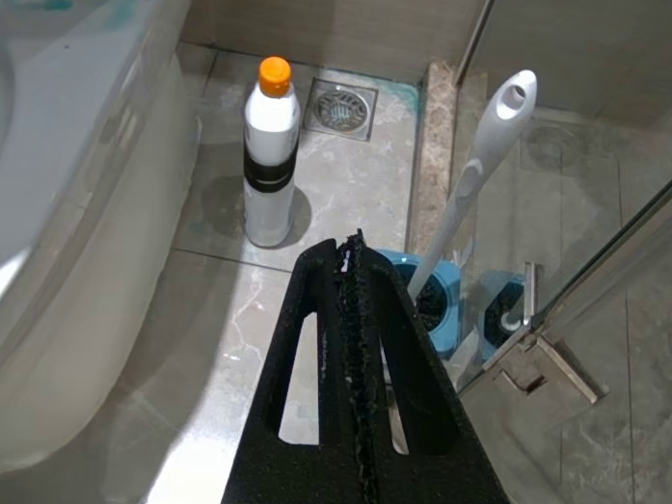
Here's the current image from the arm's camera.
How wide is the cleaner where the fingers would close on it? Give it in inches. Number only.
2.3

the cleaner or the toilet brush nearer to camera
toilet brush

